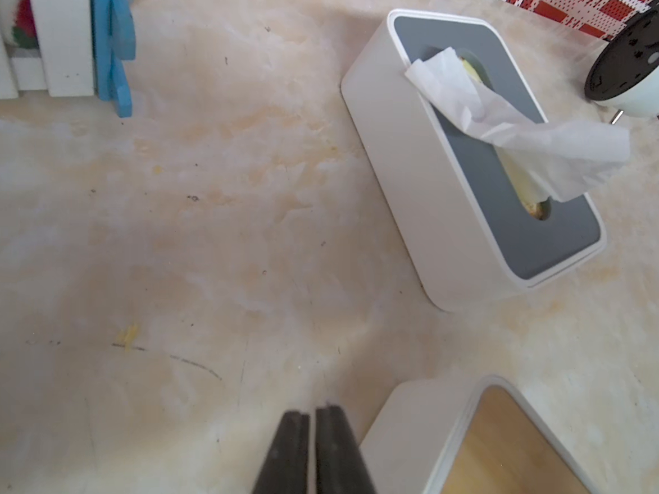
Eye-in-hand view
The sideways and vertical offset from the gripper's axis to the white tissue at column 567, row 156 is 0.131 m right and 0.027 m up.
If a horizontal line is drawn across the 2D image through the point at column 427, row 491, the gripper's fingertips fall above it.
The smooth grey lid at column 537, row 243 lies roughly 0.186 m from the fingertips.
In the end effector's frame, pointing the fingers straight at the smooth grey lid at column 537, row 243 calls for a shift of 0.133 m right and 0.024 m down.
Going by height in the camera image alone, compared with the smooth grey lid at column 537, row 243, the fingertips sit lower.
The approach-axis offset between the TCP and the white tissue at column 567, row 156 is 0.121 m.
